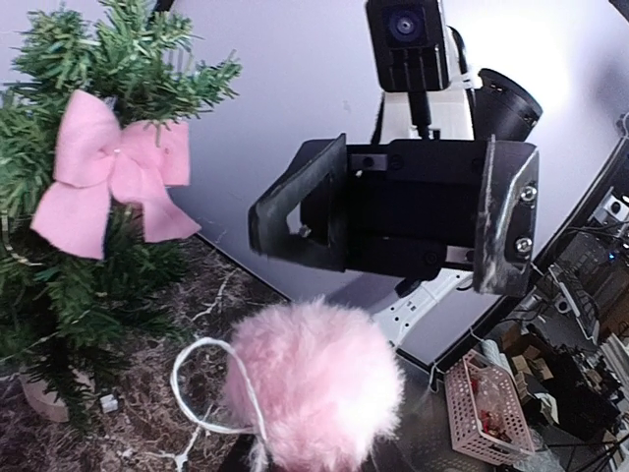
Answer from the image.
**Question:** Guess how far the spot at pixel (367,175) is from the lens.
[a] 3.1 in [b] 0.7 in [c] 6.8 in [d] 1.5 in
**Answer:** [c] 6.8 in

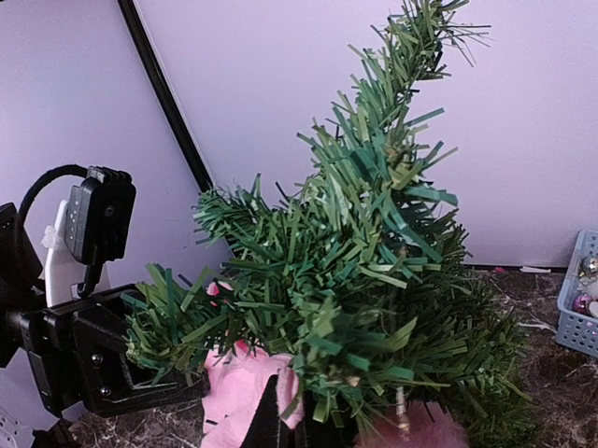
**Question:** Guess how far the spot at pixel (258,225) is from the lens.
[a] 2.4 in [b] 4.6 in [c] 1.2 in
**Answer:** [b] 4.6 in

